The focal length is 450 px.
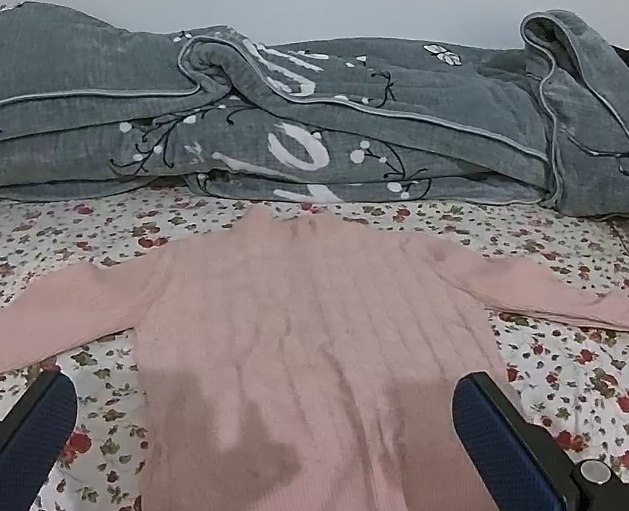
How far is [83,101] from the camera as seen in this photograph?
57.8 centimetres

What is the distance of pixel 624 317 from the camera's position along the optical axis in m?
0.471

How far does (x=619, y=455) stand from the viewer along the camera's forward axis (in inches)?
12.86

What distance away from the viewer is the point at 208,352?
0.418 m

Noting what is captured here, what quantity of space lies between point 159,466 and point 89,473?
0.192ft

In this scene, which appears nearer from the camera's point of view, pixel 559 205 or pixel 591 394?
pixel 591 394

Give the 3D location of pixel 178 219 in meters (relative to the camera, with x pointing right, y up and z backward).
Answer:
(-0.197, 0.052, -0.634)

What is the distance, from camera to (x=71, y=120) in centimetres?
57.8

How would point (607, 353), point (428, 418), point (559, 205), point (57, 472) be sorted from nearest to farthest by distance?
point (57, 472)
point (428, 418)
point (607, 353)
point (559, 205)

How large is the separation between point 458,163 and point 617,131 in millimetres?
322

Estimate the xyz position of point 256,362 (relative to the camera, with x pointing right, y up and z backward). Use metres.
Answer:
(-0.053, -0.100, -0.412)

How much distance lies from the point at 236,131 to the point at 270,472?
482mm

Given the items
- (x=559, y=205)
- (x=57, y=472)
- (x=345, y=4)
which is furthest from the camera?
(x=345, y=4)

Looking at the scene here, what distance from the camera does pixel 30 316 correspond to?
1.367 feet

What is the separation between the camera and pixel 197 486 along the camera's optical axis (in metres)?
0.303

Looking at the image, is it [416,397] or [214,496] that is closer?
[214,496]

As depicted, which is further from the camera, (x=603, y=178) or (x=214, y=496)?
(x=603, y=178)

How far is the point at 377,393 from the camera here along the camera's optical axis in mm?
383

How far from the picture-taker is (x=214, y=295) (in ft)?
1.612

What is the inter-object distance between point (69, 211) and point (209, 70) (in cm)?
31.6

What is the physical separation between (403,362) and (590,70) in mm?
660

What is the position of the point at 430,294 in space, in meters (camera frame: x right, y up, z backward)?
(0.135, -0.044, -0.510)

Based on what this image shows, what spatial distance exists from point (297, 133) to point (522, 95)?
0.430 m
